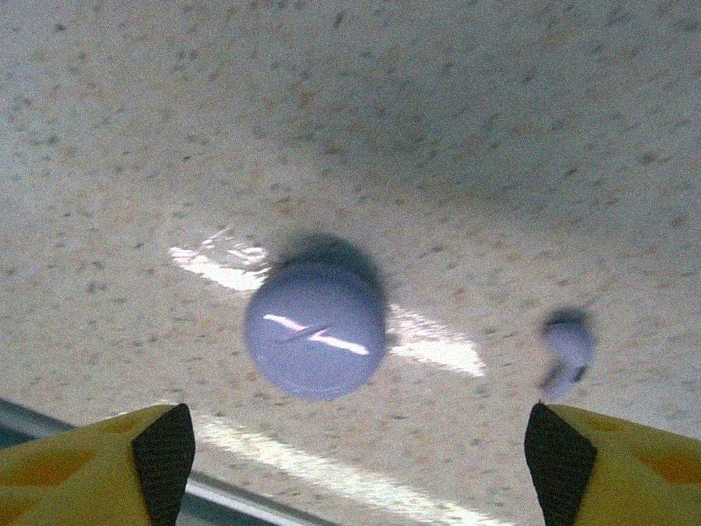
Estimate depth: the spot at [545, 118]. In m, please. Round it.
0.13 m.
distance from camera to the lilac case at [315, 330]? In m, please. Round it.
0.14 m.
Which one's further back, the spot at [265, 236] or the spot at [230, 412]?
The spot at [230, 412].
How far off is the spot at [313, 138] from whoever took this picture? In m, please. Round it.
0.14 m.
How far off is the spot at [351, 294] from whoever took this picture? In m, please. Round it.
0.14 m.
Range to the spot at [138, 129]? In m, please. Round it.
0.14 m.
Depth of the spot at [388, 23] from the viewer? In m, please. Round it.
0.12 m.
